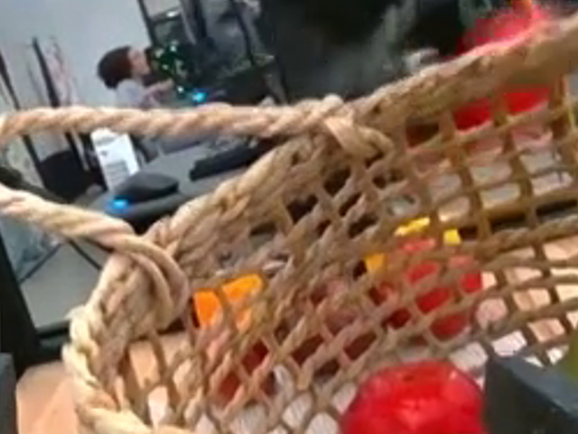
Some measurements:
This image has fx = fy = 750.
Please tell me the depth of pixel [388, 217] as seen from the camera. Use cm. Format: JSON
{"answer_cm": 36.1}
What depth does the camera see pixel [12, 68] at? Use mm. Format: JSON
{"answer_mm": 5143}
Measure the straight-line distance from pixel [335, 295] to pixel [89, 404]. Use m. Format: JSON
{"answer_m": 0.196}
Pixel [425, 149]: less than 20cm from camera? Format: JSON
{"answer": false}
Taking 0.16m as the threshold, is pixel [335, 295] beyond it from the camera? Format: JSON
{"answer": true}
